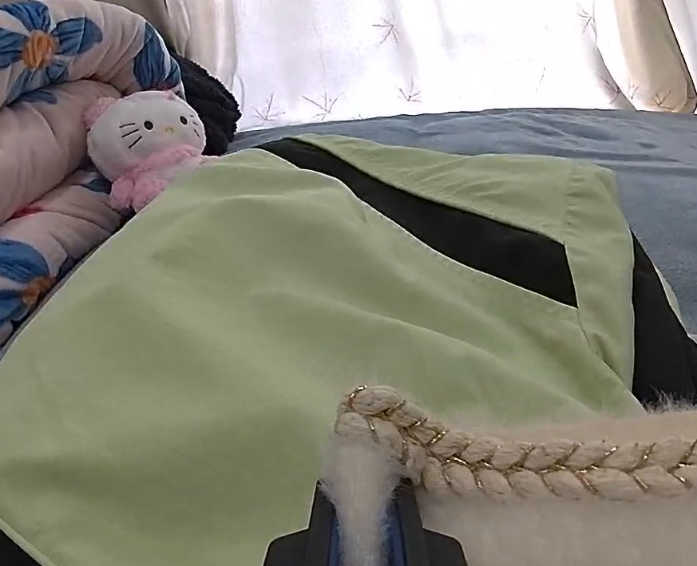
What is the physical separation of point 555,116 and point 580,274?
0.745 m

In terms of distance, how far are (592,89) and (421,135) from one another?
0.413 m

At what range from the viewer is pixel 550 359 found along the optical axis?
0.151 m

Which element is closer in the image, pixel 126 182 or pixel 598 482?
pixel 598 482

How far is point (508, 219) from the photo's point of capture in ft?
0.710

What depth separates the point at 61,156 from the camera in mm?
543

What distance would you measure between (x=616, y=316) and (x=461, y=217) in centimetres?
9.8

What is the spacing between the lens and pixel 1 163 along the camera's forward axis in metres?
0.440

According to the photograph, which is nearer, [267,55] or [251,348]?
[251,348]

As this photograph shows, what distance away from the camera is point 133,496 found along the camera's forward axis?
0.120 metres

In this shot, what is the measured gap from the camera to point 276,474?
128 mm

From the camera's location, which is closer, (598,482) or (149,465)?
(598,482)

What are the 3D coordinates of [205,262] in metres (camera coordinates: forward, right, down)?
(0.195, -0.058, -0.010)

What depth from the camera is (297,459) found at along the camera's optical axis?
5.18 inches

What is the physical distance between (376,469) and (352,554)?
23 millimetres

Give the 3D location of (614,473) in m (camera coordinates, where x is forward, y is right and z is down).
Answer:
(0.101, 0.066, 0.044)

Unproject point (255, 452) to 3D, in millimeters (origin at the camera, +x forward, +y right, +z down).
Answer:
(132, -27, 48)

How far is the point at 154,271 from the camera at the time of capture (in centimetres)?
18.8

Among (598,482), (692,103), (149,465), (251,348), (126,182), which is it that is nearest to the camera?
(598,482)

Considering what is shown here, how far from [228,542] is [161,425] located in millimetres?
42

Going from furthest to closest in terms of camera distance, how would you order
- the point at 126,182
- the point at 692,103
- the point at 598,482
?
the point at 692,103 > the point at 126,182 > the point at 598,482

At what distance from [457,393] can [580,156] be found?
0.512 metres

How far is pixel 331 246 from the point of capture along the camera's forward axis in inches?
8.09
